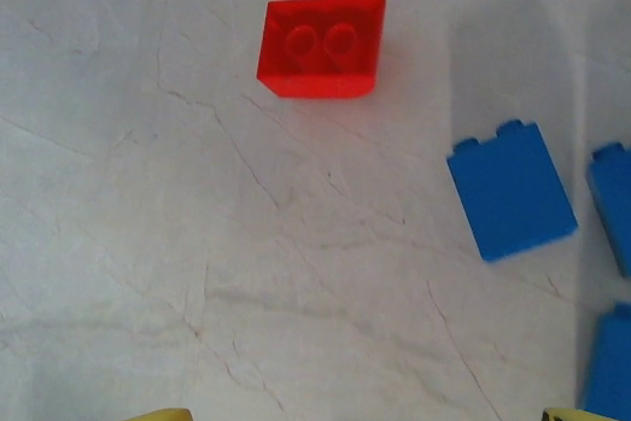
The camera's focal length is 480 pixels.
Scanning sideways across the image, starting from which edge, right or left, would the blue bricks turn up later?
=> left
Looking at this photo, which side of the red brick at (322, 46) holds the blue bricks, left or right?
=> right
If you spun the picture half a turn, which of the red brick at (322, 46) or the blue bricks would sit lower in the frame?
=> the red brick
